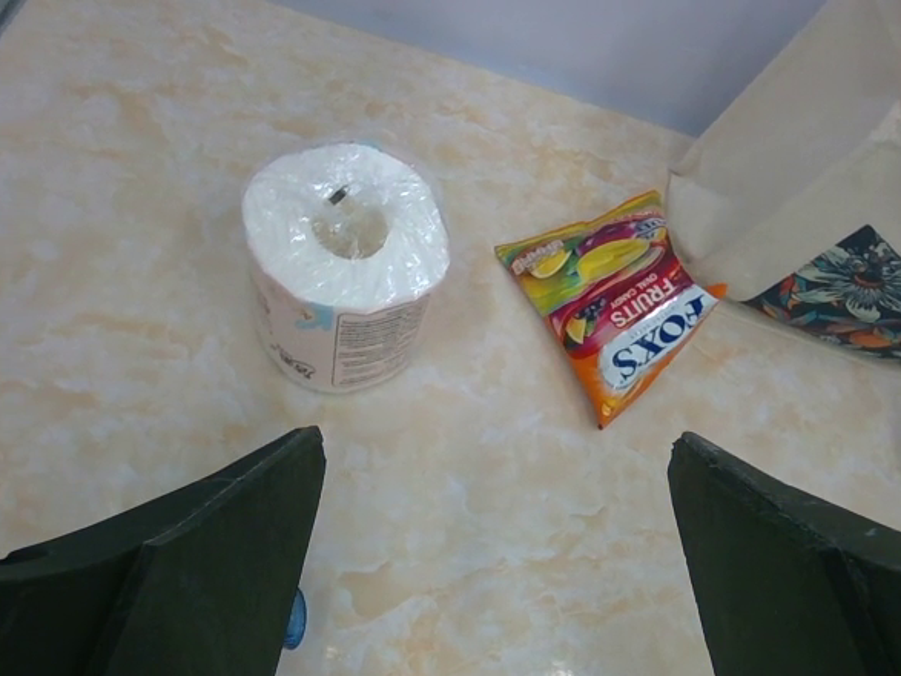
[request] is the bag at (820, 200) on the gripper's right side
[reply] yes
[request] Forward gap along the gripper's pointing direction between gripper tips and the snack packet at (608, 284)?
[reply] 23.2 centimetres
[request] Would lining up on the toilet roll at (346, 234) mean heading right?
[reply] no
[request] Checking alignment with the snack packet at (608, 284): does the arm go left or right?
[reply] right
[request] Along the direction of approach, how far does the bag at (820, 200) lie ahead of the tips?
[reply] 24.7 centimetres
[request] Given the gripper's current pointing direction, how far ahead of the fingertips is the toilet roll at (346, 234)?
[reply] 16.3 centimetres
